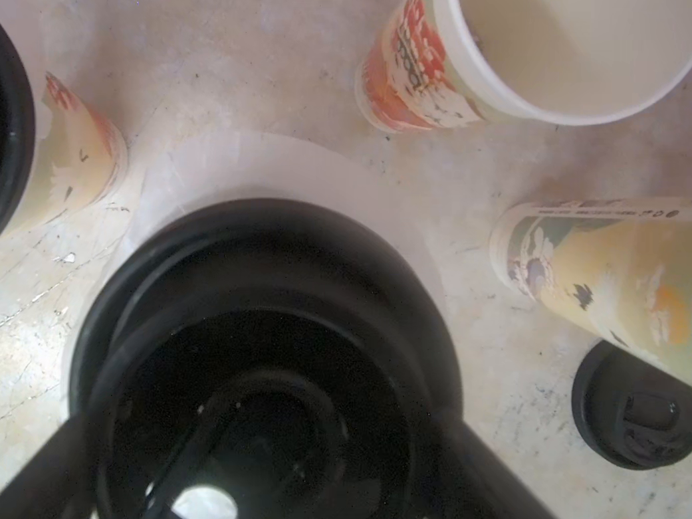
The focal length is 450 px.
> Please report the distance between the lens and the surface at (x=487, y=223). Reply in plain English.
The surface at (x=487, y=223) is at a depth of 33.9 cm.
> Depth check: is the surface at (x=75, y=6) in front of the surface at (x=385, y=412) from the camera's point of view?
no
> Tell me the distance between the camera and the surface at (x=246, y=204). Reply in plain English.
The estimated depth of the surface at (x=246, y=204) from the camera is 9.8 cm.
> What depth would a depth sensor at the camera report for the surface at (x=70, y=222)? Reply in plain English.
The camera sees the surface at (x=70, y=222) at a depth of 26.9 cm.
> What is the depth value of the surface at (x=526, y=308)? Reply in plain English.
As far as I can tell, the surface at (x=526, y=308) is 35.4 cm from the camera.
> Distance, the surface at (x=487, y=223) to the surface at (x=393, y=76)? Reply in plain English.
From the surface at (x=487, y=223) to the surface at (x=393, y=76) it is 15.2 cm.
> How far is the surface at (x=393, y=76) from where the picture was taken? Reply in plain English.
The depth at the surface at (x=393, y=76) is 21.8 cm.
